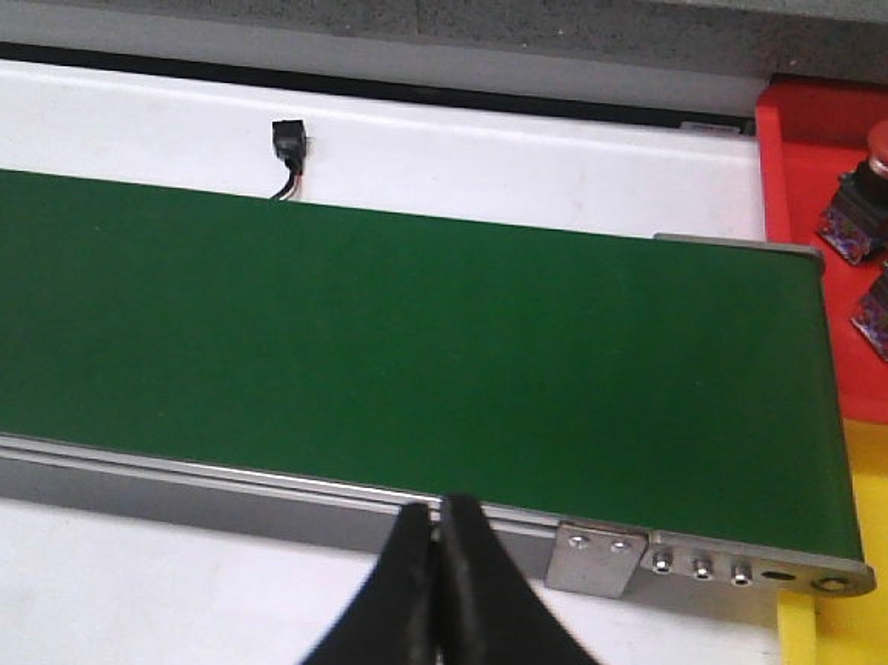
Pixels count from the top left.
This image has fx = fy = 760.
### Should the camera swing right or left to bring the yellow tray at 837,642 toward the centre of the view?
right

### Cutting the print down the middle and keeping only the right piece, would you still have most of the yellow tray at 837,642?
yes

